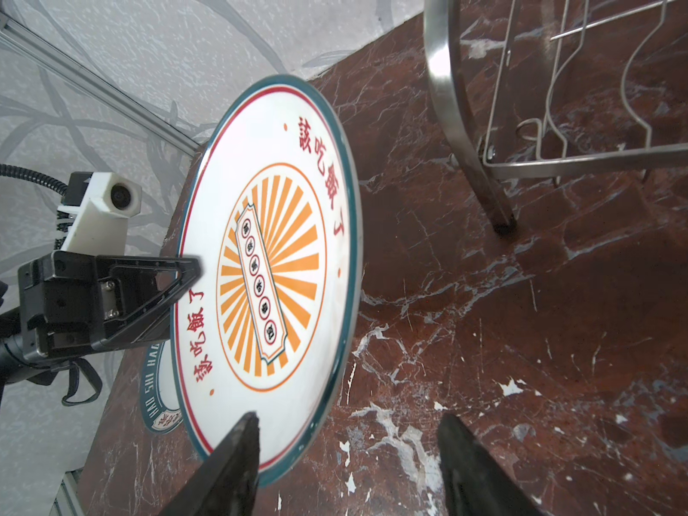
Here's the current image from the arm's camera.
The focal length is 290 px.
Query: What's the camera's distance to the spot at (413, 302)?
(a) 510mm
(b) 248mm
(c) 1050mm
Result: (b) 248mm
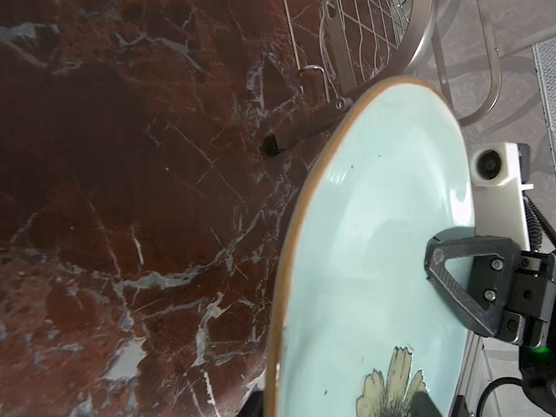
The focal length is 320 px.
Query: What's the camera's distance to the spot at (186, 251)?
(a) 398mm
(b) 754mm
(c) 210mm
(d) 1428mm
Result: (c) 210mm
